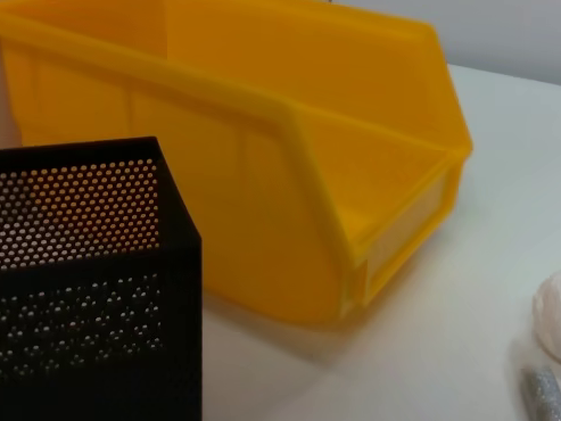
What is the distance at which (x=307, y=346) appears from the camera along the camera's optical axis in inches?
12.66

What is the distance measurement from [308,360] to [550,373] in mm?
104

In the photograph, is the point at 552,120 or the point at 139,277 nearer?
the point at 139,277

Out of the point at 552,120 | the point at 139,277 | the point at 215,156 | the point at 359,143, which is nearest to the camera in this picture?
the point at 139,277

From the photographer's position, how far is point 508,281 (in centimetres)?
37.6

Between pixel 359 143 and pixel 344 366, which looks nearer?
pixel 344 366

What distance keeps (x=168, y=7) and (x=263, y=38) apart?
0.072m

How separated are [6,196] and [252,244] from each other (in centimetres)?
10.9

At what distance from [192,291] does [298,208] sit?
9.4 centimetres

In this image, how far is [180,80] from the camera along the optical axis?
0.938 ft

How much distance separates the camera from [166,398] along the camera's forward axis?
21.9cm

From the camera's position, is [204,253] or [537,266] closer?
[204,253]

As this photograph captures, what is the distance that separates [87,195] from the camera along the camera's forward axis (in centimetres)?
25.2

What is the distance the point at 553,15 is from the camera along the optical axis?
0.670 meters

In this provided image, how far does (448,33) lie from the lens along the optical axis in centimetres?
72.0

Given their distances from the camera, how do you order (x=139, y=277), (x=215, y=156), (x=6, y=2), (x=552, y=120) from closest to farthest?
(x=139, y=277) → (x=215, y=156) → (x=6, y=2) → (x=552, y=120)

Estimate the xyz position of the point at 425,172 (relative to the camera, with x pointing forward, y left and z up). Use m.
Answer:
(0.377, -0.079, 0.021)

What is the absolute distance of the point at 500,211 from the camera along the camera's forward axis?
44.4 cm

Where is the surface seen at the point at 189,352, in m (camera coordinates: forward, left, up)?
(0.212, 0.028, -0.043)

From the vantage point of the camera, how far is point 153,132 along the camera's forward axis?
1.034 ft

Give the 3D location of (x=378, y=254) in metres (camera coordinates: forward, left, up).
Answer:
(0.302, -0.043, -0.019)

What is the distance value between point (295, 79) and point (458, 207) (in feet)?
0.443

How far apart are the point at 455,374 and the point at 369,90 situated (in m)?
0.164
